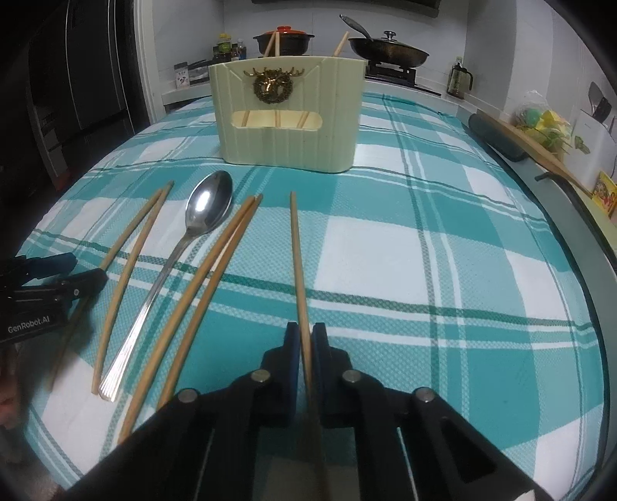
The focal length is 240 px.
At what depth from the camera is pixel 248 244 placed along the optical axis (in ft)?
0.554

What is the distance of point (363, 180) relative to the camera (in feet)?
0.746

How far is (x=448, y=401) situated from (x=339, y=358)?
7.4cm

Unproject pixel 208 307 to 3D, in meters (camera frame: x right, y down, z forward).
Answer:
(-0.059, 0.025, 0.135)

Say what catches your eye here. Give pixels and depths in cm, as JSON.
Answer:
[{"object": "single chopstick", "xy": [298, 262], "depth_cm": 15.7}, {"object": "cream utensil holder", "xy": [287, 127], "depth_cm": 20.3}, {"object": "checked worktop", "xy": [424, 251], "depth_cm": 16.6}]

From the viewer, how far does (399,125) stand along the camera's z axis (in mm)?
369

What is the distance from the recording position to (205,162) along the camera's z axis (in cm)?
25.8

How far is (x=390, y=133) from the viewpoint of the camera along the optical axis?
1.090 ft

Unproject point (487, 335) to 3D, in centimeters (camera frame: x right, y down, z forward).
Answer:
(12.2, 4.6, 11.9)

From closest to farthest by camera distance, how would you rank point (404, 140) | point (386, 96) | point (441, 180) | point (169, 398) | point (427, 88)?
point (169, 398) < point (441, 180) < point (404, 140) < point (386, 96) < point (427, 88)

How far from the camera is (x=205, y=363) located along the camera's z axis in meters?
0.113

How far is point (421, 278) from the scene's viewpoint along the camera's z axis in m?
0.150

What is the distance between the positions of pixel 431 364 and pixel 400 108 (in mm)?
632

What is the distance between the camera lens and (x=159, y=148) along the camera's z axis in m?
0.315

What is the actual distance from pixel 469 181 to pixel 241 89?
29.4cm

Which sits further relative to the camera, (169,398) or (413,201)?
(413,201)

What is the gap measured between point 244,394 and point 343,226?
0.478ft

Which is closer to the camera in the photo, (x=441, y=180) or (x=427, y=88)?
(x=441, y=180)
